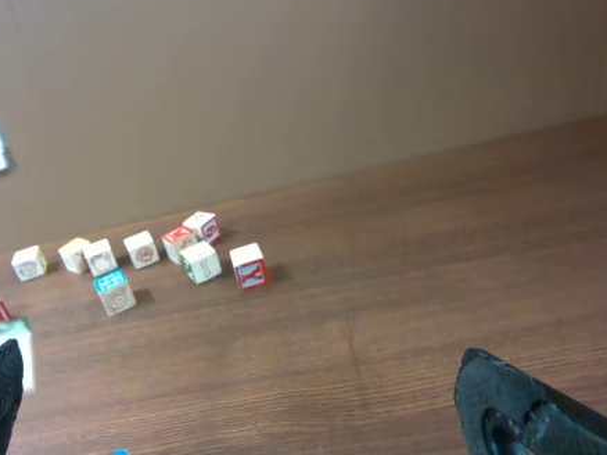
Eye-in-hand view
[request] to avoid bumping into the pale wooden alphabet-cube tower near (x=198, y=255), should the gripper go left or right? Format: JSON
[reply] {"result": "right"}
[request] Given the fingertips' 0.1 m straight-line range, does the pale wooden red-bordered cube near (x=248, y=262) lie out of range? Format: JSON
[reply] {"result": true}
